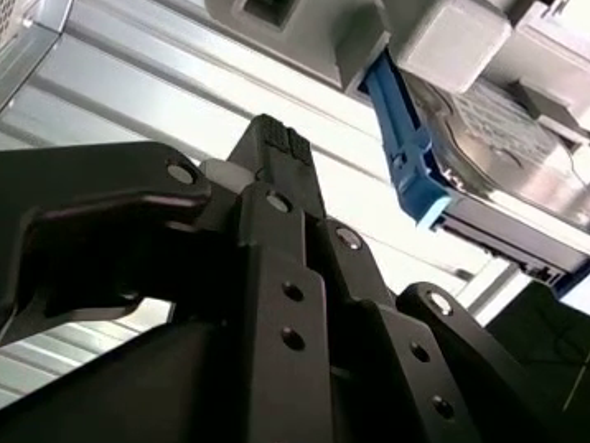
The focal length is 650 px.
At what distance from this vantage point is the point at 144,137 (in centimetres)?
39.0

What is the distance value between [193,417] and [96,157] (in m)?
0.048

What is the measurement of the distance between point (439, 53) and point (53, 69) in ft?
0.791

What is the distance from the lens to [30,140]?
0.390 m

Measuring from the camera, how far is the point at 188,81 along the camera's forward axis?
14.56 inches

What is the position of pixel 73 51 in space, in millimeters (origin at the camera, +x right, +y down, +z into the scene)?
(-126, -96, 356)

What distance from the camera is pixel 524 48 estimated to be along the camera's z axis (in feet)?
1.166

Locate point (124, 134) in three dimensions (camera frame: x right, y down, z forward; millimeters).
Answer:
(-104, -53, 388)

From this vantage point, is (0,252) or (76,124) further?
(76,124)

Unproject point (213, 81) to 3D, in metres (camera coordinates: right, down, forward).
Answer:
(-0.047, -0.081, 0.370)

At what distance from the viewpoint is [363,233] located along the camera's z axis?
1.431ft

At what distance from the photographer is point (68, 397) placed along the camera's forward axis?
0.227 ft

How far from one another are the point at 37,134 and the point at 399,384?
351 millimetres

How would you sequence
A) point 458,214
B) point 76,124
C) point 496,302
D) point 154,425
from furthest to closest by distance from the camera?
point 496,302 > point 76,124 > point 458,214 > point 154,425

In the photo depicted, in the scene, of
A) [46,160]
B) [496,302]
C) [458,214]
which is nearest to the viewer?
[46,160]

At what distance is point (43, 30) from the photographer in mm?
330

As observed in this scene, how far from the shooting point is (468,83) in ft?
0.719

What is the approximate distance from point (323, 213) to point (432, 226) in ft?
0.369

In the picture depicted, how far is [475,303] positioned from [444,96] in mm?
223

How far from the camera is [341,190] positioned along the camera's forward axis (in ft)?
1.367

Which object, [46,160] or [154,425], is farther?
[46,160]

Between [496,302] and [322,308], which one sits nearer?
[322,308]

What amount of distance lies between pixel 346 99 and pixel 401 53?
0.551ft
